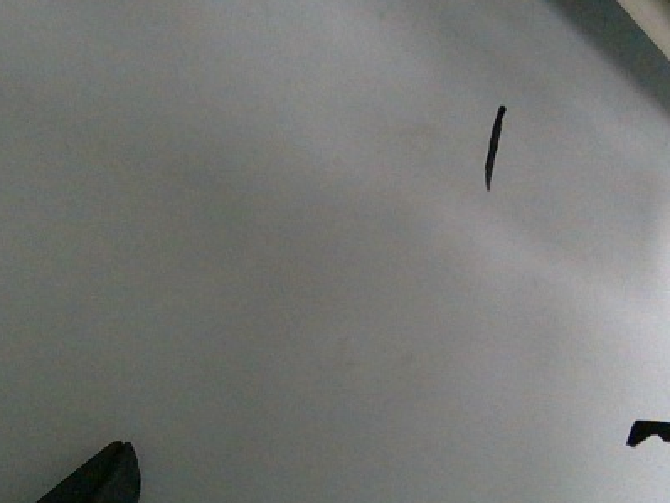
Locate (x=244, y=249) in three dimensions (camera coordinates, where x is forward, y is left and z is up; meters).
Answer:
(0.115, 0.015, 0.000)

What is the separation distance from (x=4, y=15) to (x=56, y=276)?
0.118ft

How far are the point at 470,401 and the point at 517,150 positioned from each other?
0.209ft

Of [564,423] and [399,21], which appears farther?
[564,423]

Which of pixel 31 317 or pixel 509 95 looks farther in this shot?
pixel 509 95

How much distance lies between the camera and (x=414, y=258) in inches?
5.63

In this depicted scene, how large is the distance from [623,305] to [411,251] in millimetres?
98

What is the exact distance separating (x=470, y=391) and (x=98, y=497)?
93 mm

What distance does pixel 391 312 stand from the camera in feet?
0.451

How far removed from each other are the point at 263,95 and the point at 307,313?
0.129 ft

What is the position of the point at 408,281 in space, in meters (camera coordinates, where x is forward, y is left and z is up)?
(0.141, -0.015, -0.006)

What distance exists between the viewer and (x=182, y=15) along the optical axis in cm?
11.0

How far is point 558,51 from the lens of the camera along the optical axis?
185 mm

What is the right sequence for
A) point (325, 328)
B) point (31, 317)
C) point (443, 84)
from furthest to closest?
point (443, 84) > point (325, 328) > point (31, 317)

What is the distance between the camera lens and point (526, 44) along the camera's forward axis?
0.175 meters

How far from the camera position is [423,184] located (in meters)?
0.146

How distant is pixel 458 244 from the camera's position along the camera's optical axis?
0.153 m

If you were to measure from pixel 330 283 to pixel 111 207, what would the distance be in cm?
4.4

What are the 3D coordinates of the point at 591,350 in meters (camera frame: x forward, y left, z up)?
(0.191, -0.074, -0.029)

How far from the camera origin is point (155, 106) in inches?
4.18

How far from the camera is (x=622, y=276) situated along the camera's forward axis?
0.675 feet

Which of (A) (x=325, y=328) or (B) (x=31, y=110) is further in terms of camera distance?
(A) (x=325, y=328)

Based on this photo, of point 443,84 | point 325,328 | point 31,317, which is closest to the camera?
point 31,317
